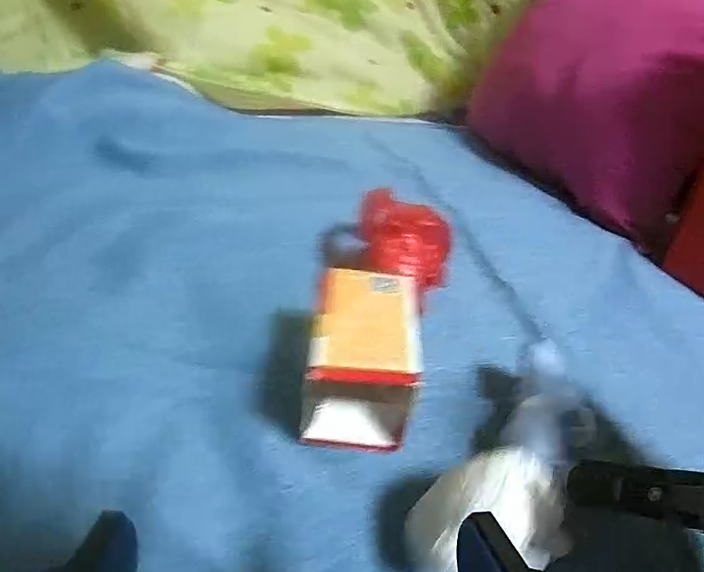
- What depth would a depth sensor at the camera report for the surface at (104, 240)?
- The z-distance from the camera to the surface at (104, 240) is 37.1 centimetres.
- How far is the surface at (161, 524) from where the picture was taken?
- Relative to the camera, the surface at (161, 524) sits at a depth of 19.2 centimetres.
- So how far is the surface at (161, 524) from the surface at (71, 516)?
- The straight-line distance between the surface at (161, 524) and the surface at (71, 516) is 4.1 centimetres.
